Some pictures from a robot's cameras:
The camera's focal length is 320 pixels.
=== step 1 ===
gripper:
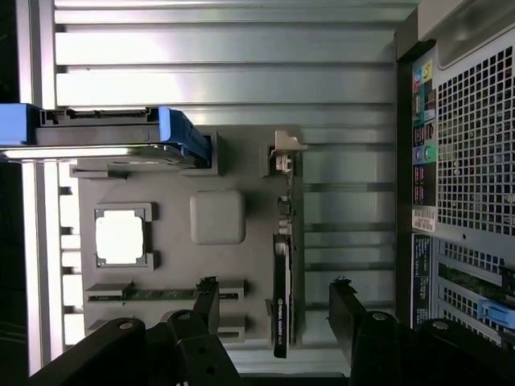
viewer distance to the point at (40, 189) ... 12.2 inches
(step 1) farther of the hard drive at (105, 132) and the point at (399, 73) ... the point at (399, 73)
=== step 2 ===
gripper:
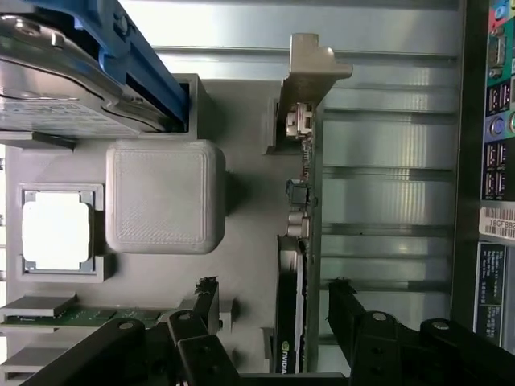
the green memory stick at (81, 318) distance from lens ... 7.9 inches
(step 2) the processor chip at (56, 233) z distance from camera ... 7.9 inches
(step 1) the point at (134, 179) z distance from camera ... 12.0 inches
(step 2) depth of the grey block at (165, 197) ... 3.0 inches
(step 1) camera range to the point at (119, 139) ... 6.2 inches
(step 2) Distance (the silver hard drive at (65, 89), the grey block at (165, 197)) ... 2.4 inches
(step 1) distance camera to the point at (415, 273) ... 11.8 inches
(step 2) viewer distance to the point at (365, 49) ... 8.6 inches
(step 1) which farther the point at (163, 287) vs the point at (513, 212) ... the point at (163, 287)
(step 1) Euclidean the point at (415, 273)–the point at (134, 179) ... 11.1 inches
